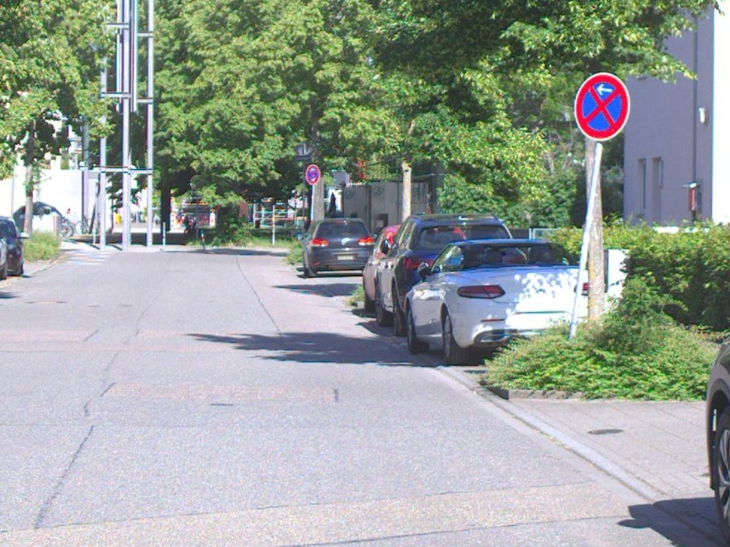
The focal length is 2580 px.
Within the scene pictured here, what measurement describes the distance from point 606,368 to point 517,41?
12.3 feet

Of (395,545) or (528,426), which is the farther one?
(528,426)

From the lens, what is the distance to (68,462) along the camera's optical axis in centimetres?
1664

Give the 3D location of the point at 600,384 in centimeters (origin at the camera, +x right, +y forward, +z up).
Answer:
(206, 2261, -96)

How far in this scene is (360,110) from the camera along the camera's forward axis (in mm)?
78032

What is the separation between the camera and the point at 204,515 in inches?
545

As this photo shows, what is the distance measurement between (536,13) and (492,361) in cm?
610

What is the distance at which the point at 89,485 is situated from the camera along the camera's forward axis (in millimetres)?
15159

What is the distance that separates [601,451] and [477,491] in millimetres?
2900

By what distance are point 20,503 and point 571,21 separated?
11.0 meters

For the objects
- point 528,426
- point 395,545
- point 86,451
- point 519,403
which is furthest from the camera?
point 519,403

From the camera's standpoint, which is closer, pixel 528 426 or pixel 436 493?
pixel 436 493

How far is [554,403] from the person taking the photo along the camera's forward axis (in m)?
22.6

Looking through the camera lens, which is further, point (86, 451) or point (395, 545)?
point (86, 451)

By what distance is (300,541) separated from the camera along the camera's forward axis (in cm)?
1263

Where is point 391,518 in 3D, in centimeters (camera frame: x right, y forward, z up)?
(14, 1368, -129)

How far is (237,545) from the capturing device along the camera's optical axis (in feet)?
40.5

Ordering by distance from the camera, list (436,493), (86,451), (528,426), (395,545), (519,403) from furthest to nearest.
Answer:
(519,403)
(528,426)
(86,451)
(436,493)
(395,545)

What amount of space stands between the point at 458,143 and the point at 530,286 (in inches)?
726

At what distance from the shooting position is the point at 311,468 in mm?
16530

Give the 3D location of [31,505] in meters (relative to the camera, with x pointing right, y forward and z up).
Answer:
(-1.85, 14.25, -1.28)

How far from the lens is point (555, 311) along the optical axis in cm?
2767

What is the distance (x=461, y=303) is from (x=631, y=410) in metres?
7.63
